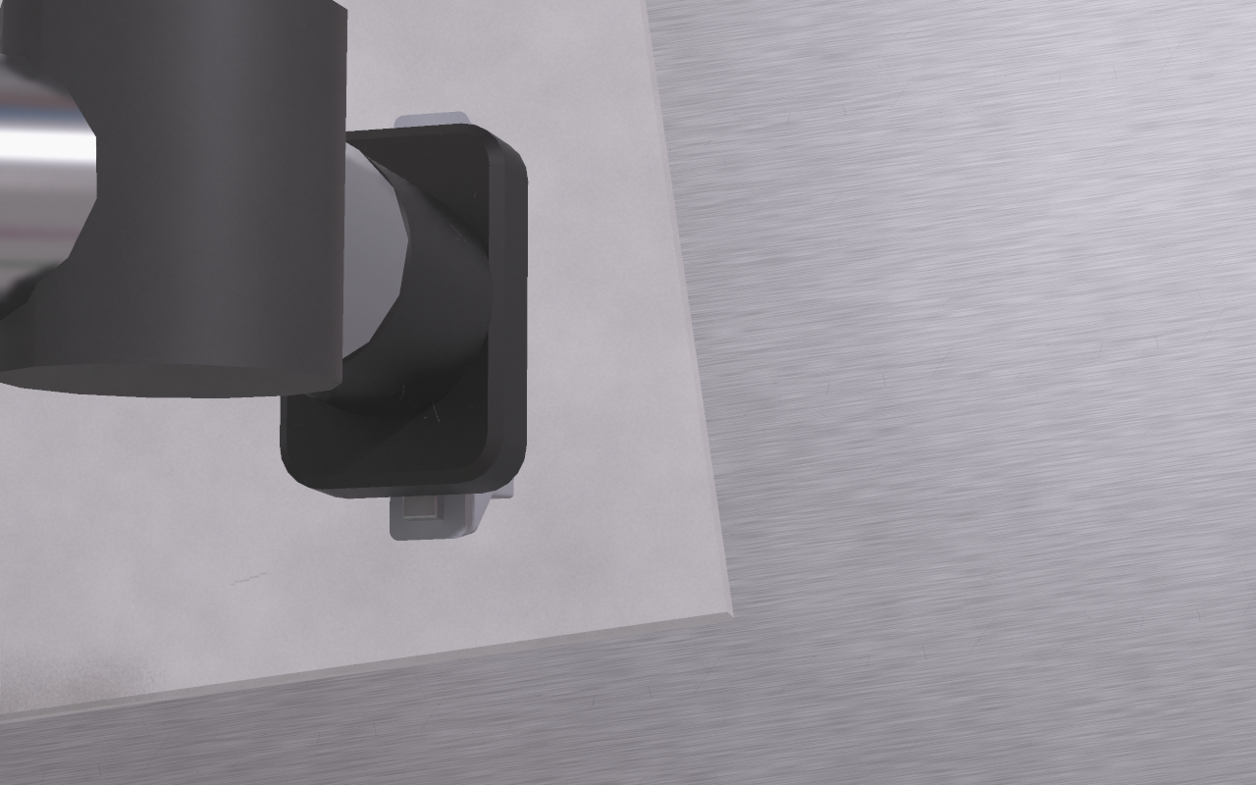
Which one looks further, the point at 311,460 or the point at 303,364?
the point at 311,460

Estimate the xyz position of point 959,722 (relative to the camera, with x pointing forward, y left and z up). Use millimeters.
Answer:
(2182, -179, -179)

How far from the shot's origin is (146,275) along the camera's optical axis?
83.3 centimetres

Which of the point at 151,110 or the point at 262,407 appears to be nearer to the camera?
the point at 151,110

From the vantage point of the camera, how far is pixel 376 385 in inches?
37.71

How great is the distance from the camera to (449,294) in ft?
3.144

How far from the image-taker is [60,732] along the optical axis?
7.159 feet

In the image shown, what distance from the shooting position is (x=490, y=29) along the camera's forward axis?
1.300 meters

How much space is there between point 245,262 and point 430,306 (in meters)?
0.115

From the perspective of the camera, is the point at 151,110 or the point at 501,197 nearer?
the point at 151,110

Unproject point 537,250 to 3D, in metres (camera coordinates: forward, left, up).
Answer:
(1.292, 0.029, 0.045)

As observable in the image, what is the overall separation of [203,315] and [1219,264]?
4.702 ft

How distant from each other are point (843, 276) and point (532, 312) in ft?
3.044

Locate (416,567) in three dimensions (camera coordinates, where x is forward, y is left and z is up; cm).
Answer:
(128.3, 6.7, -5.6)

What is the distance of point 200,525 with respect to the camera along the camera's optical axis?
1.284 meters

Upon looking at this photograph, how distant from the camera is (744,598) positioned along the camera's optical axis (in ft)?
7.180

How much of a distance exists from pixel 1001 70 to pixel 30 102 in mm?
1423

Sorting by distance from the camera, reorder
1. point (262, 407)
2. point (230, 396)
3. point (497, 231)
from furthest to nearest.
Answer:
1. point (262, 407)
2. point (497, 231)
3. point (230, 396)

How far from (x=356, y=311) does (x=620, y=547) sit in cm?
38.0

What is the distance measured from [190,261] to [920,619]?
1.384 meters

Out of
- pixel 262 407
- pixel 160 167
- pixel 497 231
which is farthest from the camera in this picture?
pixel 262 407

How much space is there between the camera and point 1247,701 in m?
2.182

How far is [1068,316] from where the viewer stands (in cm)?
220.3
